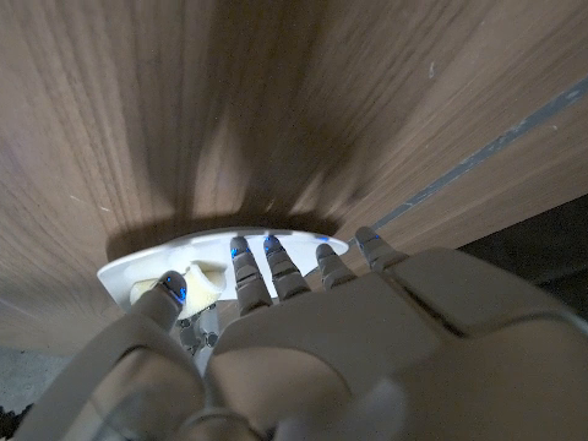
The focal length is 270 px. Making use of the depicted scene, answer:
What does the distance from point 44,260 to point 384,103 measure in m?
0.250

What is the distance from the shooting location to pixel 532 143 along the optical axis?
0.709 ft

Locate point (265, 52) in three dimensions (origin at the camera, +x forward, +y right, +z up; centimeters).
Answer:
(9.7, -1.1, 5.5)

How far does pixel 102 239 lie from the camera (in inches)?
7.15

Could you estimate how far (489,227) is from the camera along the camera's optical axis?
1.347ft

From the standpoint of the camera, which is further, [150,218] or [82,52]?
[150,218]

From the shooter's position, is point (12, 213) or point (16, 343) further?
point (16, 343)

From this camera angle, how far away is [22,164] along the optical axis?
108 millimetres

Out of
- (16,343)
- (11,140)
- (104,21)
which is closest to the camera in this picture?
(104,21)

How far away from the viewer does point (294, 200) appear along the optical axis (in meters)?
0.201

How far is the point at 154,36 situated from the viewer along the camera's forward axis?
0.082 meters

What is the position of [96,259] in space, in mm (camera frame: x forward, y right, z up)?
(205, -163, -29)

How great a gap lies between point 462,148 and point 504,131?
23mm

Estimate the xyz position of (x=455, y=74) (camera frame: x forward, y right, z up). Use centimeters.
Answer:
(13.4, 7.1, 6.0)

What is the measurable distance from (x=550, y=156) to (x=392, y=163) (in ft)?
0.484

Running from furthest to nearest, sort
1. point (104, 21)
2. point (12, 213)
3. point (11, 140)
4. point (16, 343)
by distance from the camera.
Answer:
point (16, 343) > point (12, 213) > point (11, 140) > point (104, 21)

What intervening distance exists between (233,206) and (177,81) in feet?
0.320

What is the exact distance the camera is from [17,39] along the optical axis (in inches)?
2.81

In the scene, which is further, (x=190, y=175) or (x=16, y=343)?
(x=16, y=343)

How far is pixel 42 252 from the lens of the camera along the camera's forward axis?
0.178 meters

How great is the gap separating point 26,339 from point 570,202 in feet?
2.673

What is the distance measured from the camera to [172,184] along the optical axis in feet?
0.484

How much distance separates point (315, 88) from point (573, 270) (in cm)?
43.2
